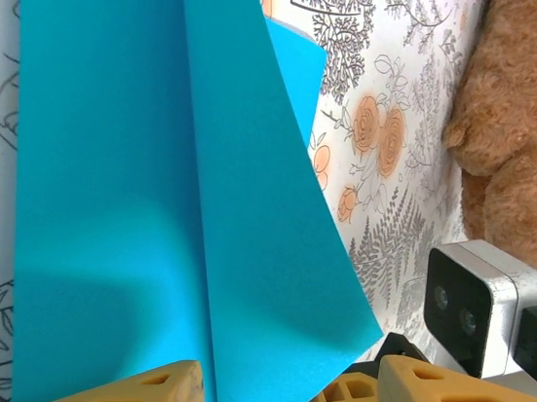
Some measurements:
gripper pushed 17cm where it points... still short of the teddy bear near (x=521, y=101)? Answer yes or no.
yes
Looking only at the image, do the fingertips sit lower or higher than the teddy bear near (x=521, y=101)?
lower
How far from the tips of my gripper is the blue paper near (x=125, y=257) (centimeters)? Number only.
4.9
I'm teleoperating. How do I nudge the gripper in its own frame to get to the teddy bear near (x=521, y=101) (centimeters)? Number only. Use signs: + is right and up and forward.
[16.8, 4.1, 22.0]
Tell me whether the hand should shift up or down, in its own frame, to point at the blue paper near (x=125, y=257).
up
